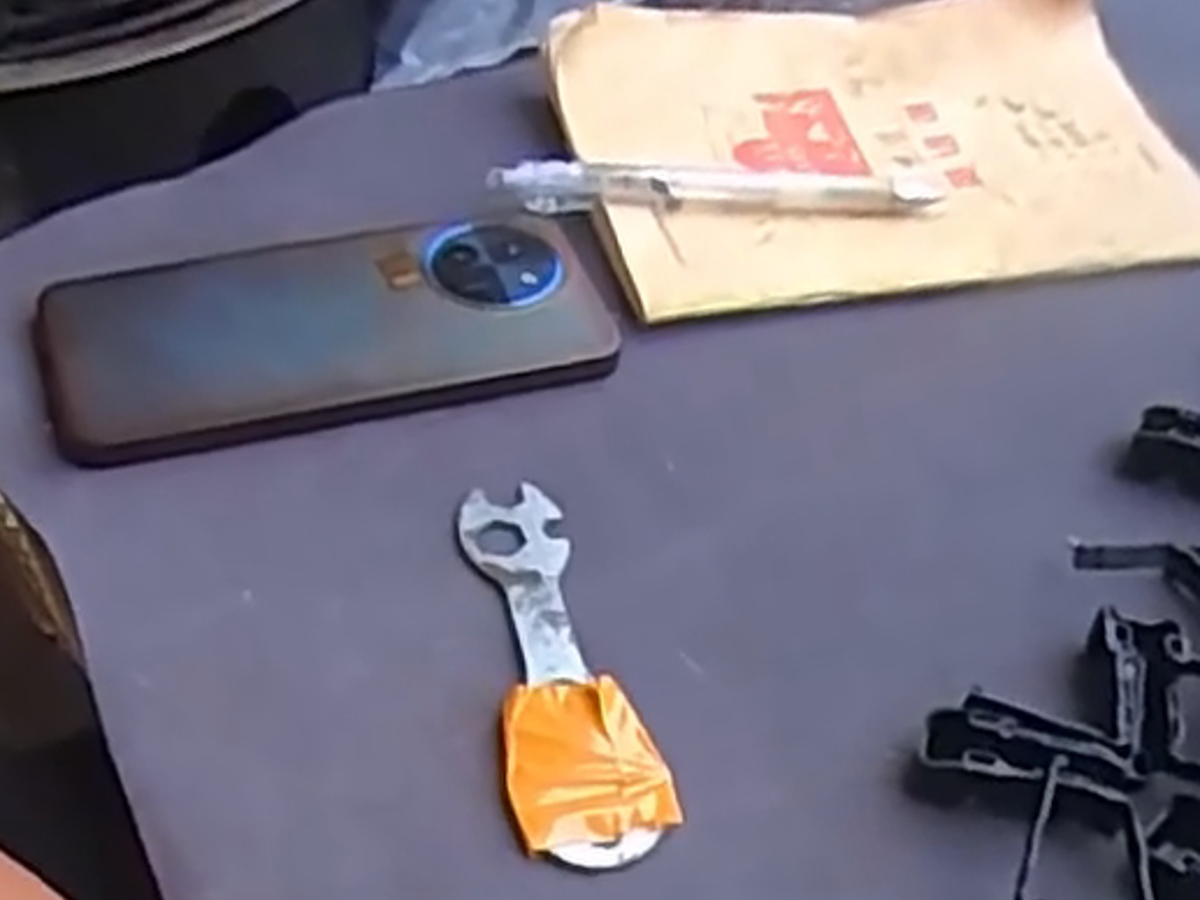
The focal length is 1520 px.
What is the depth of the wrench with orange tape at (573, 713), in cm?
39.0
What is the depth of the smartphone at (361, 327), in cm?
46.6
